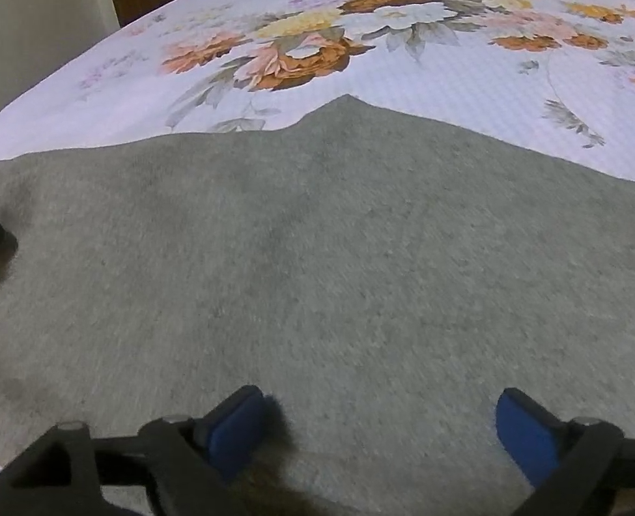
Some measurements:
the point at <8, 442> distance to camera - 17.1 centimeters
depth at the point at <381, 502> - 13.4 centimeters
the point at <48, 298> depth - 23.3 centimeters
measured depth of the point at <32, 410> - 18.3 centimeters
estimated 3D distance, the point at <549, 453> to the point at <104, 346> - 18.4 centimeters
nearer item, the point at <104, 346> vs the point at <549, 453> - the point at <549, 453>
